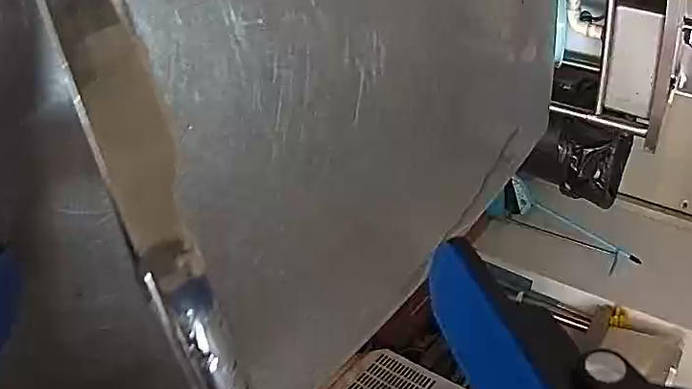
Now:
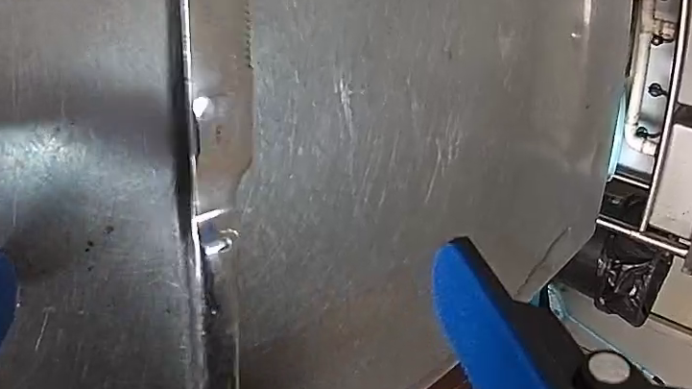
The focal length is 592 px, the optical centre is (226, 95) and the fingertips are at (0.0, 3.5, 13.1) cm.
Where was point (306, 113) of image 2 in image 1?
[197, 55]
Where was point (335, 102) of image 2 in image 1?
[228, 37]
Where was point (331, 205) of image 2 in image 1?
[244, 148]
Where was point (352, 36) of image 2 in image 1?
out of view
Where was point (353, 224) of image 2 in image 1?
[274, 164]
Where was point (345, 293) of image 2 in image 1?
[278, 237]
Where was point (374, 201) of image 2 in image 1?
[294, 135]
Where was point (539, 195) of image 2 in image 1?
[483, 102]
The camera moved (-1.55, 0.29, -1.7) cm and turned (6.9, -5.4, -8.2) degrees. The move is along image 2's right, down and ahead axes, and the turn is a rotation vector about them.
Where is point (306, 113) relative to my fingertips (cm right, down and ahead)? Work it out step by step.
Same point in image 1: (197, 55)
Lens distortion: small
With the camera's turn undone = (197, 55) rotated by (-6.9, 5.4, 8.2) degrees = (254, 126)
Parallax in x = 254 - 306 = -52 px
Pixels from centre = 254 - 226 = 28 px
Depth = (focal length * move right - pixels from centre * move ahead) / parallax = (592 * (-1.55) - 28 * (-1.7)) / (-52) = (-917.6 - (-47.6)) / (-52) = -870 / (-52) = 16.7 cm
Right of the camera = (x - centre x) * depth / focal length = (306 - 226) * 16.7 / 592 = 2.3 cm
Down from the camera = (y - centre y) * depth / focal length = (113 - 95) * 16.7 / 592 = 0.5 cm
Offset = (right, down, depth) - fingertips = (2.3, 0.5, 16.7) - (0.0, 3.5, 13.1) = (2.3, -3.0, 3.6) cm
If I closed now, would that point be between the fingertips? no
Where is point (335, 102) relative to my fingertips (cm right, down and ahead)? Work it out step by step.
Same point in image 1: (228, 37)
Lens distortion: small
With the camera's turn undone = (228, 37) rotated by (-6.9, 5.4, 8.2) degrees = (287, 113)
Parallax in x = 287 - 335 = -48 px
Pixels from centre = 287 - 226 = 61 px
Depth = (focal length * move right - pixels from centre * move ahead) / parallax = (592 * (-1.55) - 61 * (-1.7)) / (-48) = (-917.6 - (-103.7)) / (-48) = -813.9 / (-48) = 17.0 cm
Right of the camera = (x - centre x) * depth / focal length = (335 - 226) * 17.0 / 592 = 3.1 cm
Down from the camera = (y - centre y) * depth / focal length = (102 - 95) * 17.0 / 592 = 0.2 cm
Offset = (right, down, depth) - fingertips = (3.1, 0.2, 17.0) - (0.0, 3.5, 13.1) = (3.1, -3.3, 3.9) cm
If I closed now, would that point be between the fingertips? no
